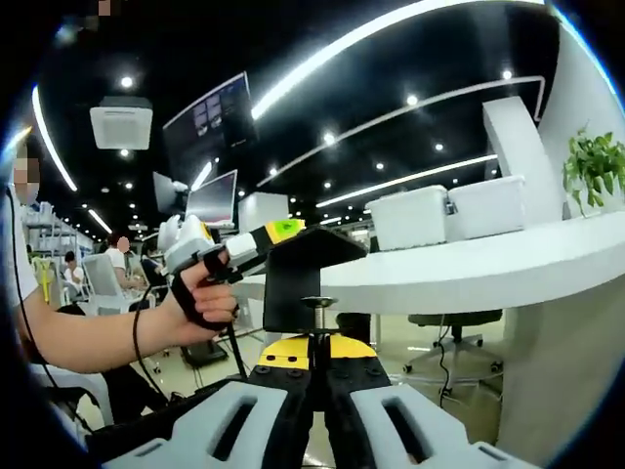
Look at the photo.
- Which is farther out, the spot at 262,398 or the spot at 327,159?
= spot at 327,159
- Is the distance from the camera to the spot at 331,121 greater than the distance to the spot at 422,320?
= Yes
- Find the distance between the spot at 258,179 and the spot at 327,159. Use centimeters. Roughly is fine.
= 173
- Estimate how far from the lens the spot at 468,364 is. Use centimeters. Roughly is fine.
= 76
